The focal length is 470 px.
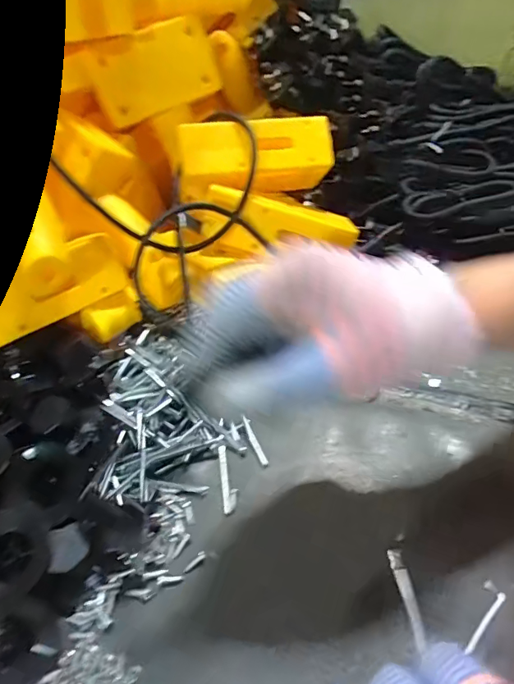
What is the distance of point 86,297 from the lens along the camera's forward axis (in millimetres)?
334

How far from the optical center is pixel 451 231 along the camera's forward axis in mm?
429

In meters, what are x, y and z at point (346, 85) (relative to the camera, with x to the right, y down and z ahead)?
(0.083, -0.237, 0.433)

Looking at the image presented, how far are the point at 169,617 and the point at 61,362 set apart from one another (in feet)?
0.584

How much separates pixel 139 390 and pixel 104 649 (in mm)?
158

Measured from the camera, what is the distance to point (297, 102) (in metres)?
0.462

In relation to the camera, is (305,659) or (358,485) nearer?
(305,659)

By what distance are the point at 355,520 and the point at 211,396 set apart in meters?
0.146

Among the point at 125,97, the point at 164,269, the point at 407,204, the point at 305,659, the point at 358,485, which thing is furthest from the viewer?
the point at 407,204

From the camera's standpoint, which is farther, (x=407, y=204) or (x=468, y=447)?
(x=407, y=204)

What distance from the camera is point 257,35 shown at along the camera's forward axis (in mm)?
444

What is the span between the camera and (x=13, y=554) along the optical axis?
0.260m

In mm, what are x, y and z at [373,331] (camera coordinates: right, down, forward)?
(47, -4, 188)

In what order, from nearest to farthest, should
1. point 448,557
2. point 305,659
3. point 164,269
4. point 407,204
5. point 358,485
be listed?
point 305,659 → point 448,557 → point 358,485 → point 164,269 → point 407,204

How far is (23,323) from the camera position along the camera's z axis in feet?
1.032

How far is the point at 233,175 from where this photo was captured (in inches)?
15.03

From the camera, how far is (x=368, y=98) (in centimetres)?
43.7

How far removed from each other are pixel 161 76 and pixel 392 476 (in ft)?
1.174

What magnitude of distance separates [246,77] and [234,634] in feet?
1.521

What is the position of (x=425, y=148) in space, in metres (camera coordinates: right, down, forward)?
(0.158, -0.181, 0.438)

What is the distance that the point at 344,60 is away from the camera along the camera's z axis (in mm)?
436

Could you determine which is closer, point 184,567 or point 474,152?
point 184,567

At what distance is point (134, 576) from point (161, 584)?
0.055 feet
